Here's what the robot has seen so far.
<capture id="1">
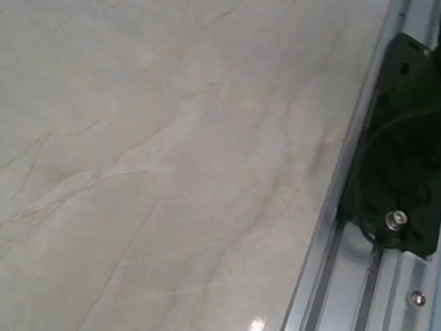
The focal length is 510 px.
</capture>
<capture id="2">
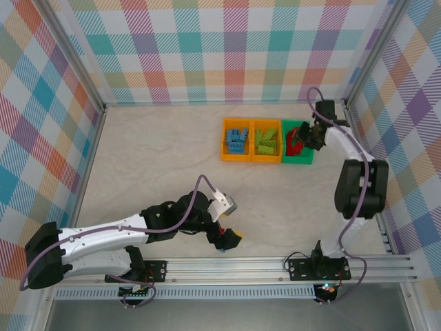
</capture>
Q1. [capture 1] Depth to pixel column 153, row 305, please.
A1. About 25.0 centimetres.

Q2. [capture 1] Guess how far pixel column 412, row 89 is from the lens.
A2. About 33.5 centimetres.

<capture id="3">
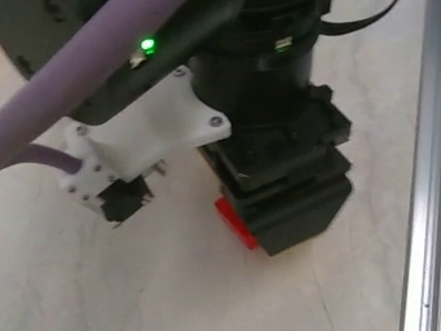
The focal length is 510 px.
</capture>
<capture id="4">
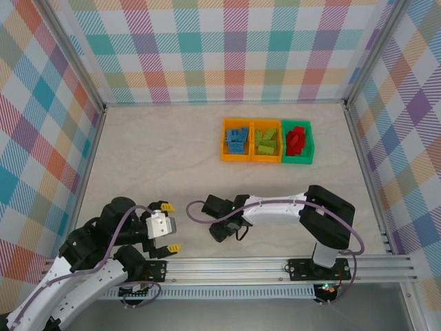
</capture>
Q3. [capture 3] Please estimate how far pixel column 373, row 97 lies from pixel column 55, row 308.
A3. About 25.4 centimetres.

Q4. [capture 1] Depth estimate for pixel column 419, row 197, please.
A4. About 33.7 centimetres.

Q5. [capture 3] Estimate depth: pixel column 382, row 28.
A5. About 38.3 centimetres.

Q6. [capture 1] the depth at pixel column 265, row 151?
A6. About 32.8 centimetres.

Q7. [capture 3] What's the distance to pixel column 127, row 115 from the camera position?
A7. About 22.3 centimetres.

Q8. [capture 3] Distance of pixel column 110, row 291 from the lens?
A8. About 31.6 centimetres.

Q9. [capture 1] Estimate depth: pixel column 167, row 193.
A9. About 28.7 centimetres.

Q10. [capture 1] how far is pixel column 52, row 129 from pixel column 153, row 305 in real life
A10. About 11.1 centimetres.

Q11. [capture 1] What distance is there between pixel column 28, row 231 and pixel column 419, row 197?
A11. About 24.5 centimetres.

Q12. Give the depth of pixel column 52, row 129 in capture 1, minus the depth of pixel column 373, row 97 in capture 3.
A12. -7.0 centimetres.

